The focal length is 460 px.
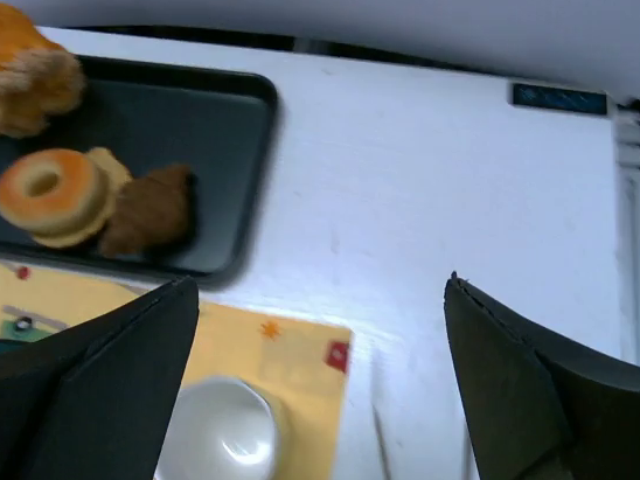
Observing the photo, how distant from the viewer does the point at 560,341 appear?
3.62 inches

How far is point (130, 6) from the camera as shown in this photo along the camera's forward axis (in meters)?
0.557

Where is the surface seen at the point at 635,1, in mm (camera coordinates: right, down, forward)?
(271, -205, 375)

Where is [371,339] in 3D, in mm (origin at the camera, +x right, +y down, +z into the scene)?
(47, 89, 409)

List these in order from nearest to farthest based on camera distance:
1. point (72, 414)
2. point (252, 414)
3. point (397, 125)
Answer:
point (72, 414)
point (252, 414)
point (397, 125)

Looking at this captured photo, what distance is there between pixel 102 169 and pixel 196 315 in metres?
0.342

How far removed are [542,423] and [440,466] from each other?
337mm

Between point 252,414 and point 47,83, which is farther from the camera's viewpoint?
point 47,83

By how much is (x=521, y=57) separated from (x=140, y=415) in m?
0.509

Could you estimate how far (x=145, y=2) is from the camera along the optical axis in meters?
0.545

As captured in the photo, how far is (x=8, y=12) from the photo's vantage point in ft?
1.391

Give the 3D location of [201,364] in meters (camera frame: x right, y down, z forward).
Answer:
(-0.106, 0.112, 0.415)

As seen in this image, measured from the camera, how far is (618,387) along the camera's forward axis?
6.2 centimetres

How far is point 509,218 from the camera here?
0.434 meters

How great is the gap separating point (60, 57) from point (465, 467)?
0.518 metres

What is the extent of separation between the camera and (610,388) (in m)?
0.061

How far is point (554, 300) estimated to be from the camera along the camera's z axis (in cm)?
40.5

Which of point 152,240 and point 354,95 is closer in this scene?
point 152,240

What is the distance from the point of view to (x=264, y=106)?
50.0cm

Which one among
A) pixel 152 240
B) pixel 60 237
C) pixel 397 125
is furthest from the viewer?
pixel 397 125

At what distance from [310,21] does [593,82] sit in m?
0.320

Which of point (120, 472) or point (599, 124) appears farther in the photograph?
point (599, 124)

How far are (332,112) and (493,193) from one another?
188mm
